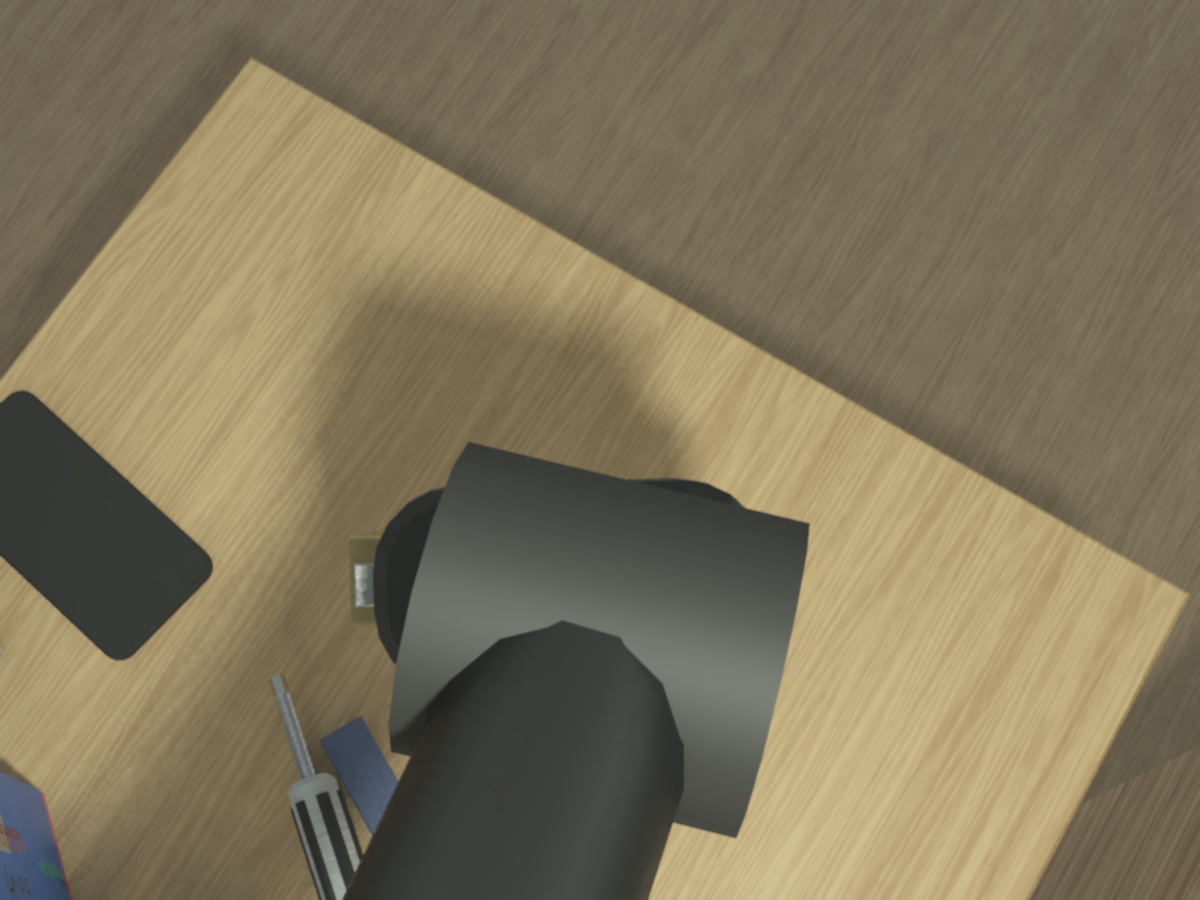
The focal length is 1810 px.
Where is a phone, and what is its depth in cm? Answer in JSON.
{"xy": [89, 533], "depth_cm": 93.0}
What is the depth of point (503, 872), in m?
0.290
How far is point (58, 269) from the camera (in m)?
2.015
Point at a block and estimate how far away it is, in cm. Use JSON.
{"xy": [361, 769], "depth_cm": 89.0}
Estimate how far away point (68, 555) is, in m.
0.927
